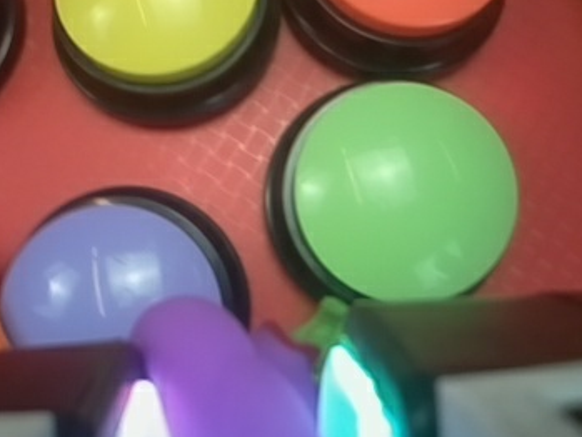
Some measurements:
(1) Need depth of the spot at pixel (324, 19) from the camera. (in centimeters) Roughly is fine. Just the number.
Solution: 19
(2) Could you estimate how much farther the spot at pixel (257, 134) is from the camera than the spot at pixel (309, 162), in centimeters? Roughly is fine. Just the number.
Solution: 3
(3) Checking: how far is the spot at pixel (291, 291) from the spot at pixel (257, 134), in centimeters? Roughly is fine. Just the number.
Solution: 6
